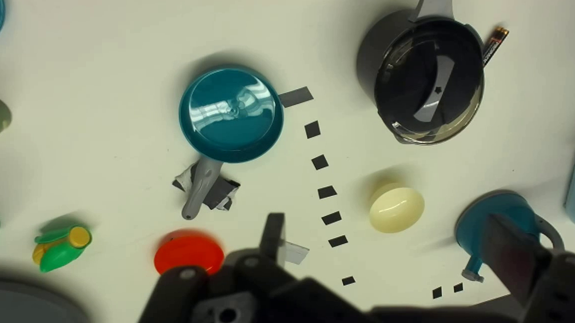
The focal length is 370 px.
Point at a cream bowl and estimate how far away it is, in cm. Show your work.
Position in the image: (397, 210)
Edges: (371, 205), (423, 209)
Span in the image = sqrt((423 - 371)^2 + (209 - 205)^2) = 52 px
Physical span ≈ 7.6 cm
Distance = focal length * physical span / span in the image = 370 * 7.6 / 52 = 54.1 cm
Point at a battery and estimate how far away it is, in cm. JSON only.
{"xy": [495, 45], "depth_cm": 42.9}
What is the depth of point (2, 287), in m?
0.48
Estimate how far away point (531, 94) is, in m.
0.49
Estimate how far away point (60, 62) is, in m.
0.37
